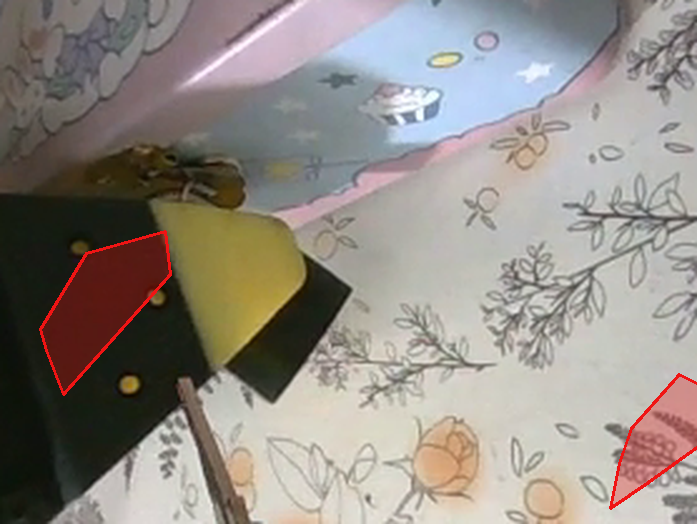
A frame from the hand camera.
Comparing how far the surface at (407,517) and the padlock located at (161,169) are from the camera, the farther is the surface at (407,517).
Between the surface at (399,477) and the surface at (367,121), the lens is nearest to the surface at (367,121).
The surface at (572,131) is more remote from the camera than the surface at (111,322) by 1.9 inches.
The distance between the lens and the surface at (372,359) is 9.5 inches.
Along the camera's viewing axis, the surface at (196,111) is 7.0 inches out.
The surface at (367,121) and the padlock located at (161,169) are 1.7 inches apart.
